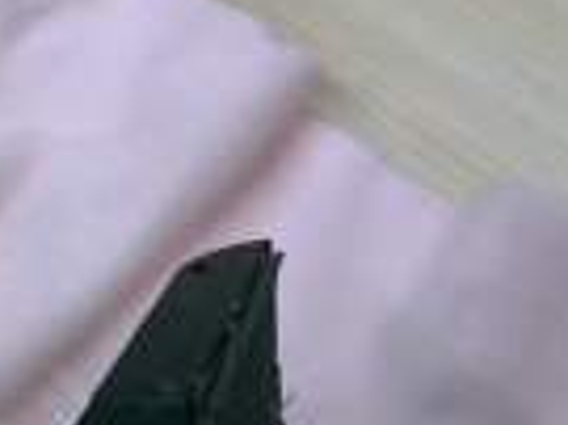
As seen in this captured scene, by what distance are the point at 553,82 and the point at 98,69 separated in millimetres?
88

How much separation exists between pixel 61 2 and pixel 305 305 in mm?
86

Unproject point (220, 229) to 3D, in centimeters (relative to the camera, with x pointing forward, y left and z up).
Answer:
(16.8, 1.1, -0.3)

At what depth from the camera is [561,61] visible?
0.170 metres

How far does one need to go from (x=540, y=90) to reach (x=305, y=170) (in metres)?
0.047

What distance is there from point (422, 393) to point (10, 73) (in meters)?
0.103

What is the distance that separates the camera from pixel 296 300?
15.6cm

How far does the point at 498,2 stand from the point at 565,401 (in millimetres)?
83

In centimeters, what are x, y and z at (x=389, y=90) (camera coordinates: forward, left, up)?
(17.6, -2.1, 2.3)

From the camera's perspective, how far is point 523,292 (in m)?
0.150

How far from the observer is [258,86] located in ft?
0.590

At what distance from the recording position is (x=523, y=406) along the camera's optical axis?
141 millimetres

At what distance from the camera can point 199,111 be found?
17.8 centimetres

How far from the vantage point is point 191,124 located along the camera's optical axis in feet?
0.581

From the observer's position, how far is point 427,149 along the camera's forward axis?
0.550ft

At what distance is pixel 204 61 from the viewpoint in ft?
0.599

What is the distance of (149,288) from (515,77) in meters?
0.078

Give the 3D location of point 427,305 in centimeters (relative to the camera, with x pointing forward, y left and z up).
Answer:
(15.2, -2.4, -1.6)
